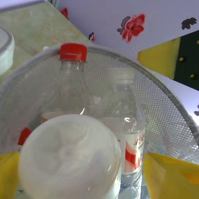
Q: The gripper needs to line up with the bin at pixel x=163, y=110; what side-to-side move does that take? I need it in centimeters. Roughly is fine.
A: right: 13 centimeters
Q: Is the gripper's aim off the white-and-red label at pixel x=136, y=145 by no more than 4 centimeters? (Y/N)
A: N
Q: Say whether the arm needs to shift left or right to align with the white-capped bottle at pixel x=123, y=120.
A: right
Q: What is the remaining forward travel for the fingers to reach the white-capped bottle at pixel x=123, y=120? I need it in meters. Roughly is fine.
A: roughly 0.08 meters
